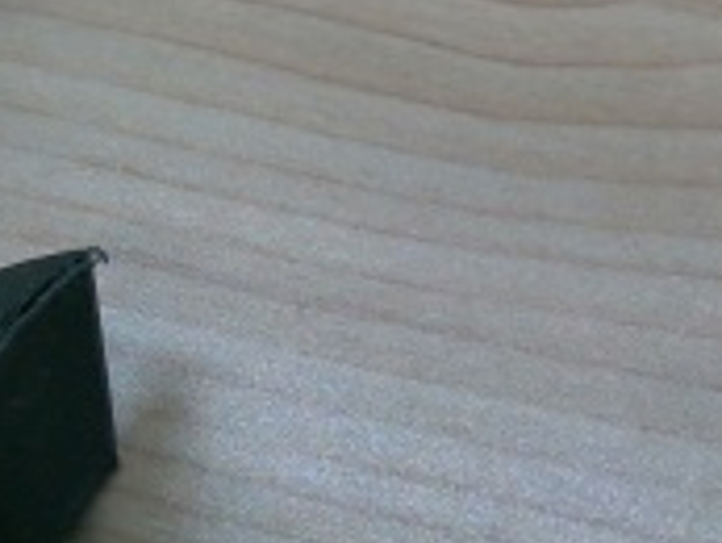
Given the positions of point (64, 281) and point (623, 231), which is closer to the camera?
point (64, 281)

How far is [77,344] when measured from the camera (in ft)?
0.27

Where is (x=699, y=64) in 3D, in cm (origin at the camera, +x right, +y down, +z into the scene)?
(4.4, -2.7, 11.3)

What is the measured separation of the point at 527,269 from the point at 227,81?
4.7 cm

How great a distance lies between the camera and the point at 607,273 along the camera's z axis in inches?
4.05

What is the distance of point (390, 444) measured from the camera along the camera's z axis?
0.10 meters

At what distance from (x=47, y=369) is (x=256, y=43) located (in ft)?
0.20

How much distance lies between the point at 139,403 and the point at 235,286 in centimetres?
1.6

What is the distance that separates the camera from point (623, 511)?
0.09m

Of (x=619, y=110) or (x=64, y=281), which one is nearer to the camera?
(x=64, y=281)

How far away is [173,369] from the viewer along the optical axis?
10.5 centimetres

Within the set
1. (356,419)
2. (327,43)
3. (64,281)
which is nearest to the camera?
(64,281)

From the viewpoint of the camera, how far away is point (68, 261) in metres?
0.08

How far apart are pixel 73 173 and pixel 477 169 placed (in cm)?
5.0

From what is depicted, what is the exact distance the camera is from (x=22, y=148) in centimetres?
11.9

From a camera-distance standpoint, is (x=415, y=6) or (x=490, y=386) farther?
(x=415, y=6)

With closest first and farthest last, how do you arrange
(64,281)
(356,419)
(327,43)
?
(64,281) → (356,419) → (327,43)

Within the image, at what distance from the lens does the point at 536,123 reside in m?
0.11

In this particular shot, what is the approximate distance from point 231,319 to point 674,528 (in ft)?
0.17

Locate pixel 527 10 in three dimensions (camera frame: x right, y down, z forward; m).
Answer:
(0.023, -0.035, 0.119)

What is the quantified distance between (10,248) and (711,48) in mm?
91

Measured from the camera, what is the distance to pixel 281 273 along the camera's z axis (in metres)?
0.11

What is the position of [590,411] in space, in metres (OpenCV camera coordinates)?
(0.025, 0.015, 0.097)
